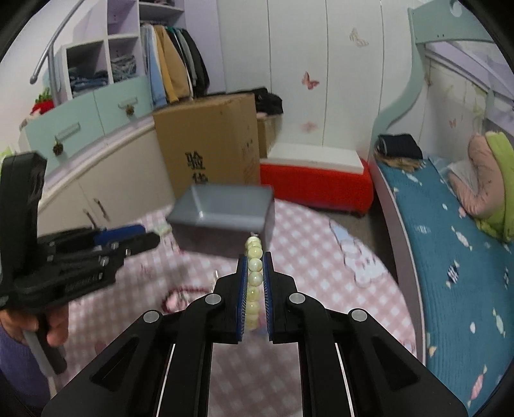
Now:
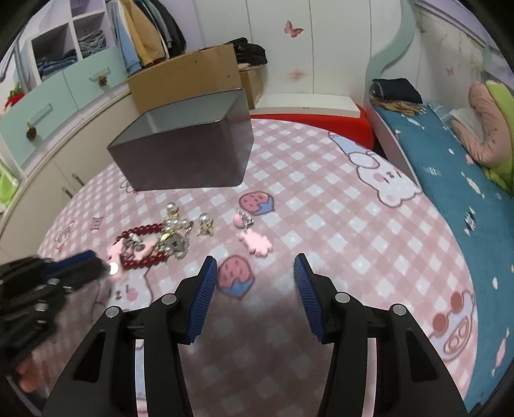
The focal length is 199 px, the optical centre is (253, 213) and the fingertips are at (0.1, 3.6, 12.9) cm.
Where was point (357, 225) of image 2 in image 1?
[336, 298]
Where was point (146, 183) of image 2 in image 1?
[190, 245]
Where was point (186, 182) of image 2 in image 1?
[224, 252]
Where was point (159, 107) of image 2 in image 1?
[203, 186]
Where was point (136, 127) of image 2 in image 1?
[184, 204]
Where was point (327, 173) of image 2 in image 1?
[323, 259]
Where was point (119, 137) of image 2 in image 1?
[173, 212]
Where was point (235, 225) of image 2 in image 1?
[261, 291]
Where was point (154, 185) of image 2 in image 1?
[196, 248]
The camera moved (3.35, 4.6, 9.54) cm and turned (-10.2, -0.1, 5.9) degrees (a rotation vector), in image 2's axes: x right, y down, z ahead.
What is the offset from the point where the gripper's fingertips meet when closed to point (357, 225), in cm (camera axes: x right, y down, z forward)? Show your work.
In image 1: (336, 298)
Lens distortion: too large to triangulate
Depth by eye ≈ 13.9 cm
Right of the camera ≈ 8.1 cm
Down from the camera ≈ 0.9 cm
From the fingertips = (right, down, depth) - fingertips = (8.1, 0.9, 13.9) - (0.1, 3.6, 12.9) = (8.0, -2.7, 1.0) cm
Between the fingers? no
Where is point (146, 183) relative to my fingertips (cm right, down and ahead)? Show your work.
In image 1: (190, 245)
Lens distortion: too large to triangulate
Depth by eye ≈ 20.0 cm
Right of the camera ≈ -12.1 cm
Down from the camera ≈ -3.4 cm
From the fingertips = (right, down, depth) - fingertips = (-12.1, -3.4, 20.0) - (0.1, 3.6, 12.9) = (-12.2, -7.0, 7.1) cm
Between the fingers? no
